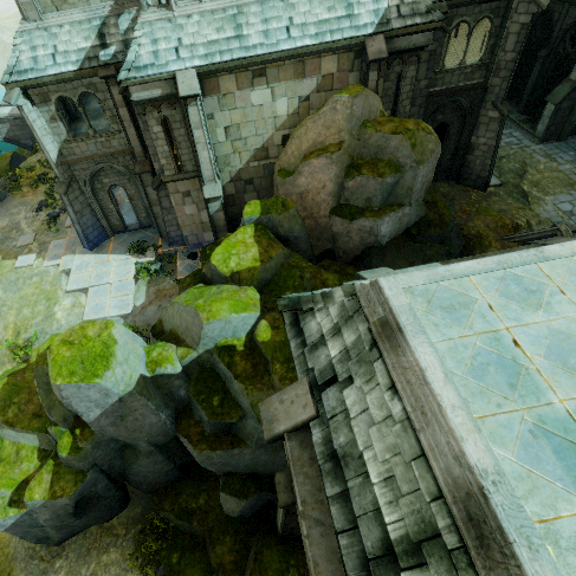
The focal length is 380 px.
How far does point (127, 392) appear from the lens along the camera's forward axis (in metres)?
10.1

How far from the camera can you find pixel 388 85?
627 inches

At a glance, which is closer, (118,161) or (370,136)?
(370,136)

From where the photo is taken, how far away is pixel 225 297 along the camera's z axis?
11.8 meters

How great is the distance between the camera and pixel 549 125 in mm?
24996

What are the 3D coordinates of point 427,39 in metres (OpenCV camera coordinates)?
(5.12, -9.25, 14.79)

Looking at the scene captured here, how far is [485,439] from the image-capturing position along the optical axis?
4.12 meters

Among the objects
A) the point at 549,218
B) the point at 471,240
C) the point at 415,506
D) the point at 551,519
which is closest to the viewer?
the point at 551,519

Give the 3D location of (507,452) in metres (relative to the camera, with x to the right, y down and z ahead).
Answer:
(2.21, 1.68, 4.06)

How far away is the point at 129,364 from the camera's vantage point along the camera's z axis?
403 inches

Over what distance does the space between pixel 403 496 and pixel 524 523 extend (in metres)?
1.20

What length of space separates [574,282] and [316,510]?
4716mm

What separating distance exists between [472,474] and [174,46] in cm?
1511

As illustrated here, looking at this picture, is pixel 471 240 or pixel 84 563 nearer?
pixel 84 563

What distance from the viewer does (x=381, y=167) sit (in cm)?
1417

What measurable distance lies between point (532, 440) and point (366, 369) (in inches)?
77.6

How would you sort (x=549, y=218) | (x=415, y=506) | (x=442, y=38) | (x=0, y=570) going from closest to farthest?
(x=415, y=506), (x=0, y=570), (x=442, y=38), (x=549, y=218)

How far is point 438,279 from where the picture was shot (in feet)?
18.5

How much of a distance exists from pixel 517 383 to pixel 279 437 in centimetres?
343

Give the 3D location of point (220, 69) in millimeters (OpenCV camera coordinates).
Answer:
(-2510, -7939, 13680)

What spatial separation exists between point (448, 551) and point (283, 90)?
15.3 meters

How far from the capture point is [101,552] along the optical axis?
13.8m

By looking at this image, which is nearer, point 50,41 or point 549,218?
point 50,41
